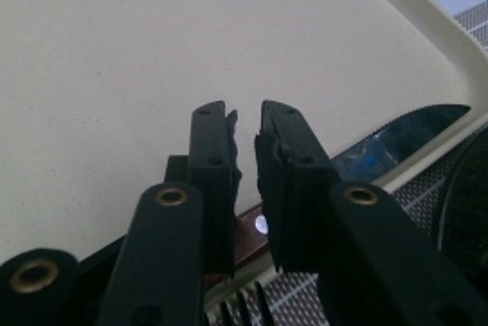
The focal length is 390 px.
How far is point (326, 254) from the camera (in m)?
0.07
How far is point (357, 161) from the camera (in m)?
0.14
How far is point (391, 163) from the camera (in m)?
0.15
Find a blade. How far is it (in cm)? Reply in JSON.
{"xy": [368, 159], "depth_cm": 14.6}
